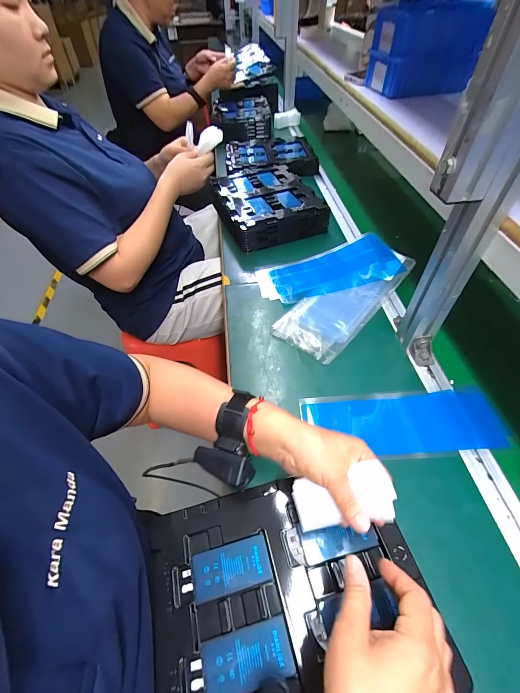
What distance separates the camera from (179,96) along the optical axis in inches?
43.17

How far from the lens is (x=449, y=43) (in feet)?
1.826

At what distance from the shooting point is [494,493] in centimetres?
38.3

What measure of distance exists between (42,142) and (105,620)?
658 millimetres

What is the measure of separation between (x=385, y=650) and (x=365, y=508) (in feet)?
0.330

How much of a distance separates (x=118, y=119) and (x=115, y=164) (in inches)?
31.22

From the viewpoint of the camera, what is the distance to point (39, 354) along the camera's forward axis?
0.792 feet

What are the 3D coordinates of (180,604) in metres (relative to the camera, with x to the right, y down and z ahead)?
(-0.081, 0.263, 0.318)

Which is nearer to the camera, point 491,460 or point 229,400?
point 229,400

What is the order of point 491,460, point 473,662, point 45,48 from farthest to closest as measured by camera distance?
point 45,48 > point 491,460 > point 473,662

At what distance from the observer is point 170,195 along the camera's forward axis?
68.8cm

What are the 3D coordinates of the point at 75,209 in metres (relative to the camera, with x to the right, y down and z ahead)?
(-0.322, -0.239, 0.542)

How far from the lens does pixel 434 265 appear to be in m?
0.418

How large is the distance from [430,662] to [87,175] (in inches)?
29.60

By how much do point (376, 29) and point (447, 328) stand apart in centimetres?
63.5

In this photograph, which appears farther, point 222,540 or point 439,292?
point 439,292

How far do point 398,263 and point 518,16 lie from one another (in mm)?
402

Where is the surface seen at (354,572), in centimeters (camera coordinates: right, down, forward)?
(8.1, 19.4, 26.7)

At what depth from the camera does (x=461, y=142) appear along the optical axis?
29.7 centimetres

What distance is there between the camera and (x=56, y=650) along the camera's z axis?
0.181 meters

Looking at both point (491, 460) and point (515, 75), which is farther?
point (491, 460)

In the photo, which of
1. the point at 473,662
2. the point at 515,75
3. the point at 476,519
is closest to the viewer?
the point at 515,75

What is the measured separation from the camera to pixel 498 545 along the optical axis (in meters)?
0.338
